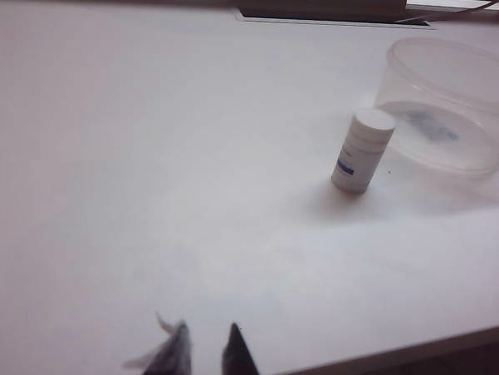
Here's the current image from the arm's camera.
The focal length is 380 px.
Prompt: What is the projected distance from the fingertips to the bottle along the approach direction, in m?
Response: Along where the gripper points, the separation between its tips and the bottle is 0.201 m.

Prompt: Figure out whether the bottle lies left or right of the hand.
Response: To bring the tool in line with the bottle, nudge it right.

